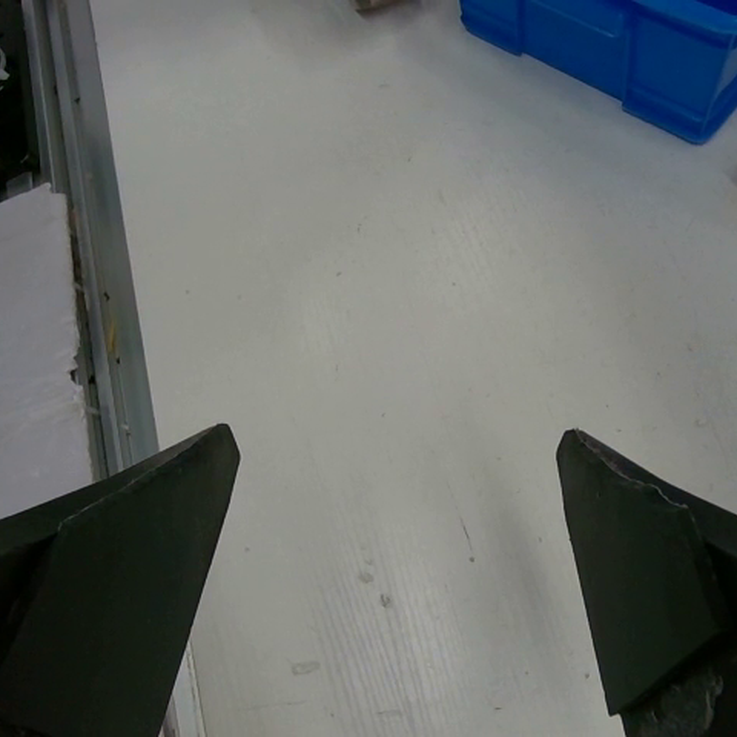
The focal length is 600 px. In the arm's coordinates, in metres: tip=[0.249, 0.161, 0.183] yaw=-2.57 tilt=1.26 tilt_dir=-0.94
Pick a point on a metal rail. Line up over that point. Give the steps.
Metal rail: at (83, 231)
Going straight down, the gripper lands at: (466, 529)
Offset right in the picture ≈ -0.272 m
Offset up in the picture ≈ 0.213 m
Picture right, in the arm's axes = (cos(yaw), sin(yaw)) = (cos(-2.57), sin(-2.57)) = (-0.841, -0.541)
Picture up, in the arm's axes = (-sin(yaw), cos(yaw)) = (0.541, -0.841)
Move = offset right × picture right + offset up × picture up = -0.272 × (-0.841, -0.541) + 0.213 × (0.541, -0.841) = (0.344, -0.032) m
New position = tip + move = (0.249, 0.161) + (0.344, -0.032) = (0.593, 0.129) m
Length of the move = √(0.344² + (-0.032)²) = 0.345 m
Lined up before moving (within 0.02 m)? 0.345 ≥ 0.02, so no
